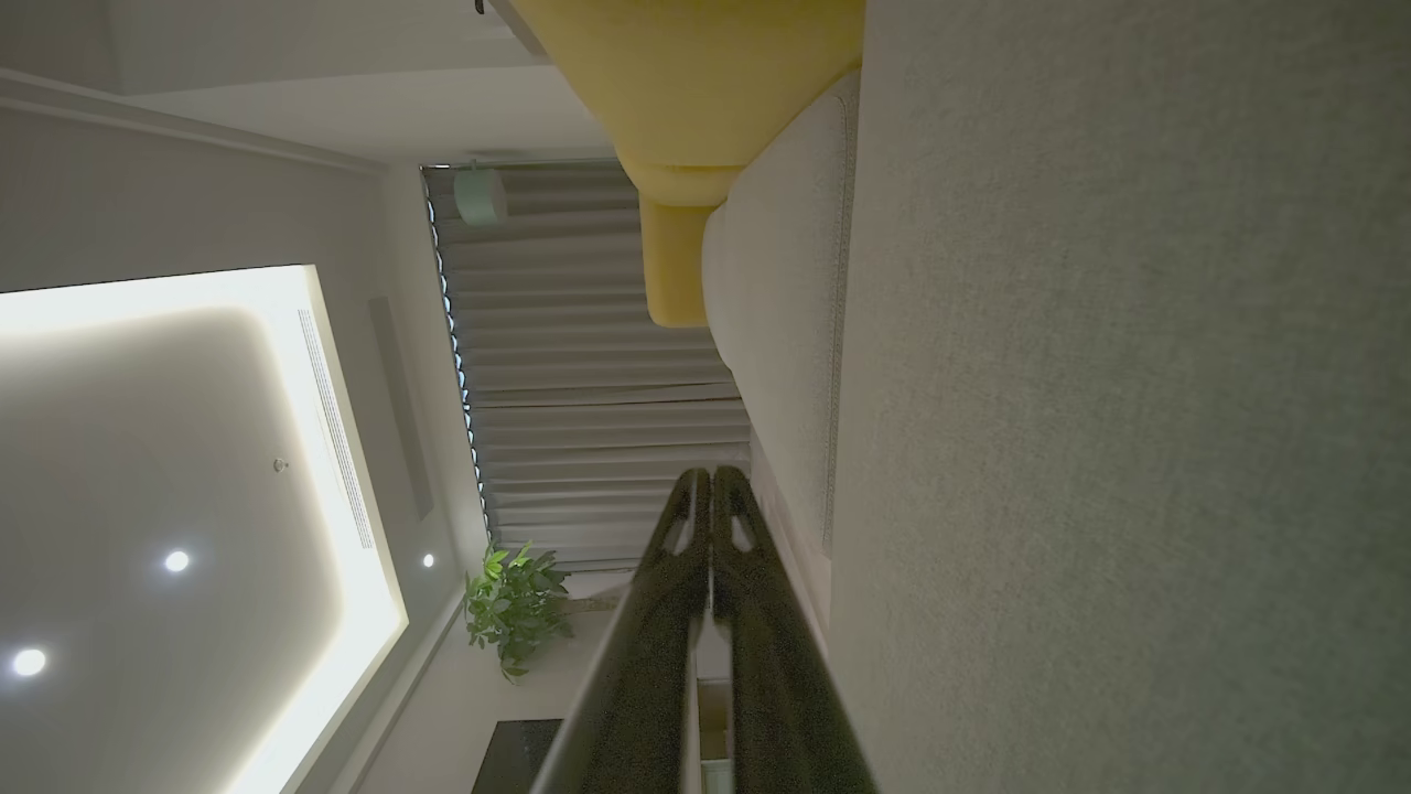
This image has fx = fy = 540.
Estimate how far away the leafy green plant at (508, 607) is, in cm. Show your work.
Physical size: about 71.1 cm
Edge pixels: (469, 639), (556, 570)
Apparent size = sqrt((556 - 469)^2 + (639 - 570)^2) = 111 px
Depth = focal length * physical size / apparent size = 540 * 71.1 / 111 = 345.9 cm
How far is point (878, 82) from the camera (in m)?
0.311
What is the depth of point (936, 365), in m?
0.236
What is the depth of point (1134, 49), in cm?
13.0
